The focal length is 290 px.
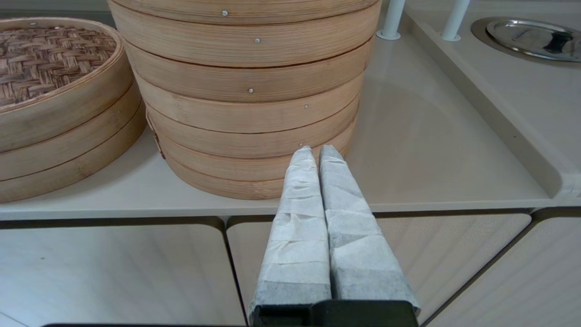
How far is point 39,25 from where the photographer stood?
447mm
